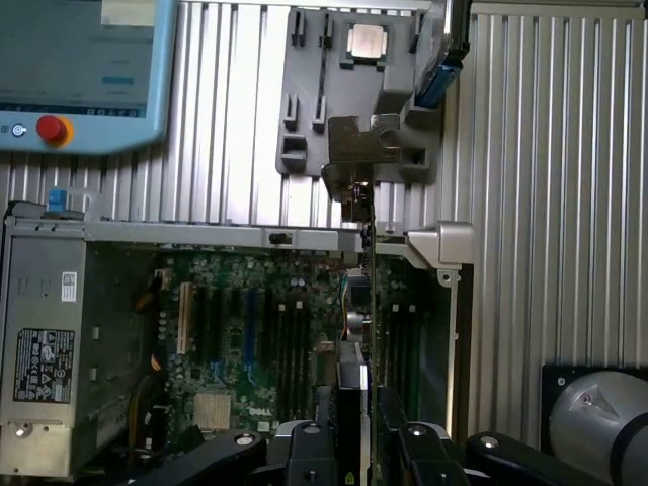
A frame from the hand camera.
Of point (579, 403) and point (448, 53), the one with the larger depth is point (579, 403).
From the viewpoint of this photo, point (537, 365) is 51 centimetres away.
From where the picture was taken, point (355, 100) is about 52 centimetres away.
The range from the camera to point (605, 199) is 51 centimetres.
